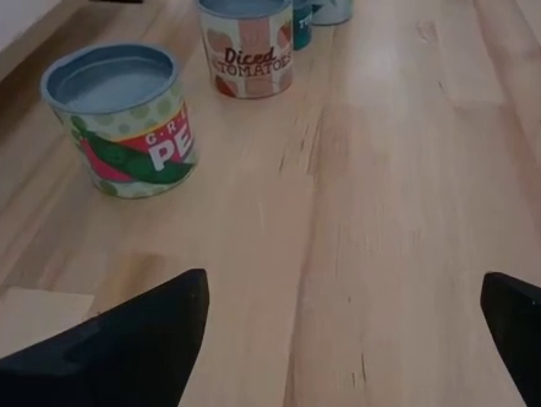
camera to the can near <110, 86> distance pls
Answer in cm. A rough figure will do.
21 centimeters
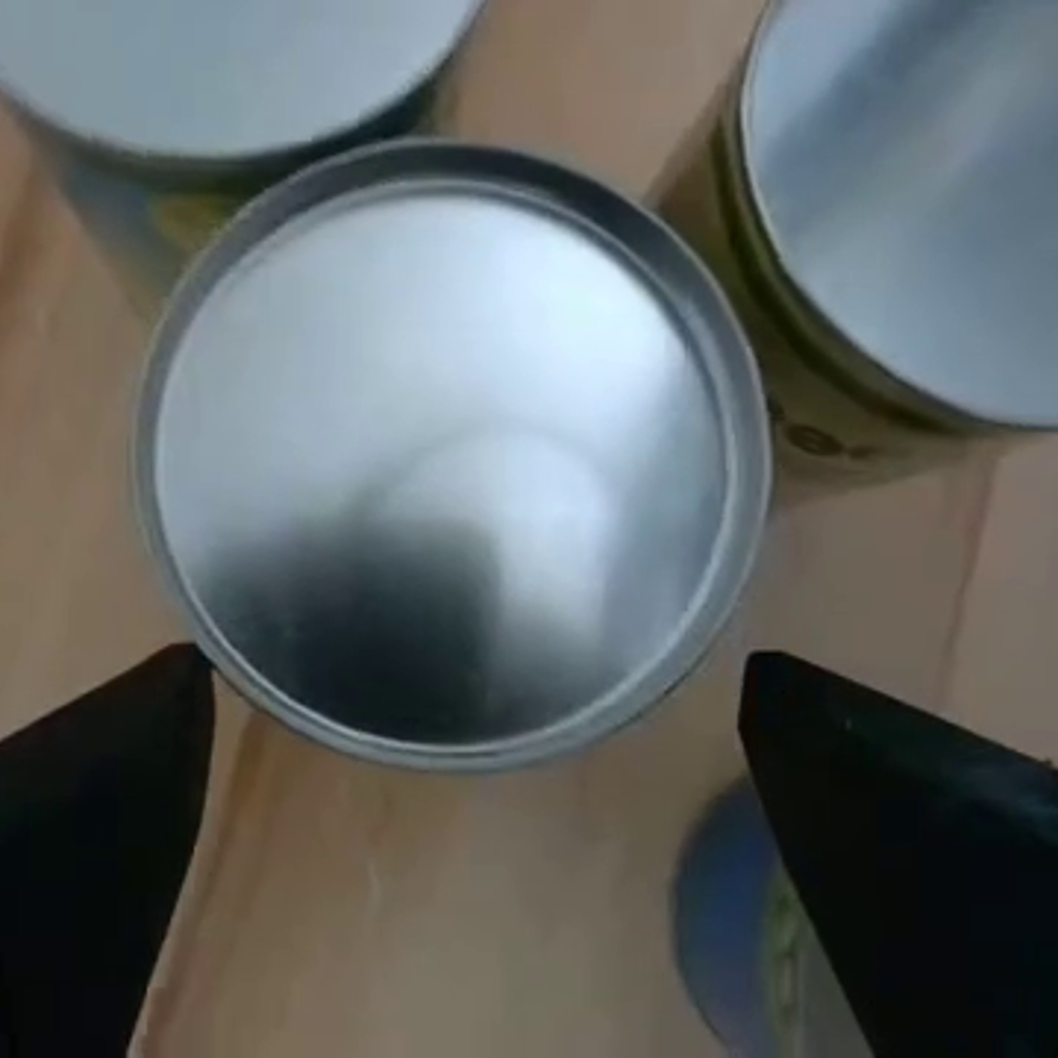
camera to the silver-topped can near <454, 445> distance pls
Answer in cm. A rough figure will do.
10 centimeters
